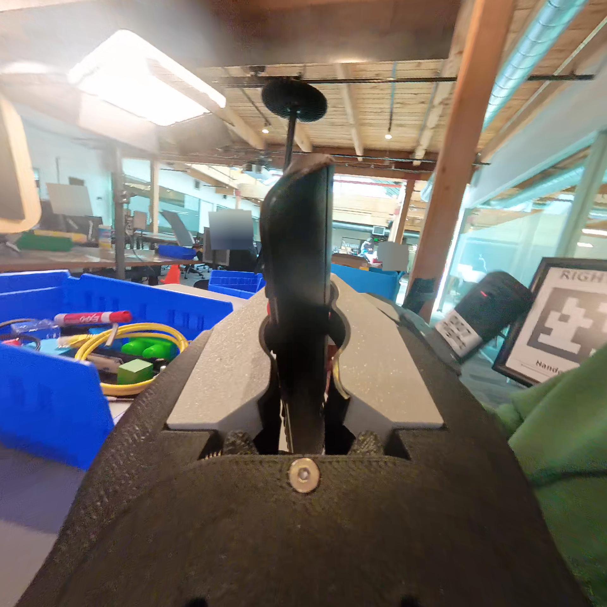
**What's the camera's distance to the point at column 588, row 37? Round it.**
Close to 239cm.

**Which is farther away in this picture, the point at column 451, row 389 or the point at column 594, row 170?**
The point at column 594, row 170 is further.

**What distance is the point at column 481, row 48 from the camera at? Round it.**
Somewhere near 142cm.

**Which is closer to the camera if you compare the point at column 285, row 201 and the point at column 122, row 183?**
Going with the point at column 285, row 201.

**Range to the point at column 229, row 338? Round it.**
Roughly 9cm.

